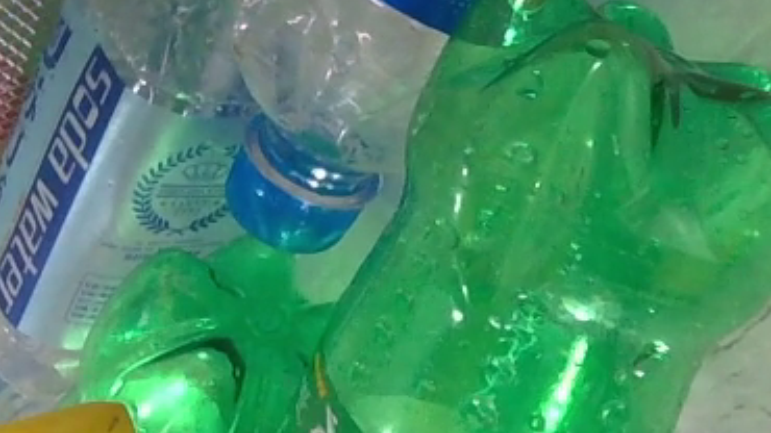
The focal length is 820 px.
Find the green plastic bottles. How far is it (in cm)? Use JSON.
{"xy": [551, 296], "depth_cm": 10.8}
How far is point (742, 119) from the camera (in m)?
0.102
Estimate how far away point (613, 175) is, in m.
0.103
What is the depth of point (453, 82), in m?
0.120
